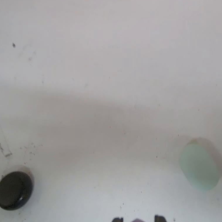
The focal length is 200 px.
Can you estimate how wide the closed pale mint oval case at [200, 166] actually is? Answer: Roughly 43 millimeters
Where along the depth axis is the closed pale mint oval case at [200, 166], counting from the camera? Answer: Roughly 261 millimeters
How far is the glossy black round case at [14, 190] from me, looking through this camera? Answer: Roughly 274 millimeters
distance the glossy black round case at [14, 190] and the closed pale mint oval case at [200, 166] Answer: Roughly 257 millimeters
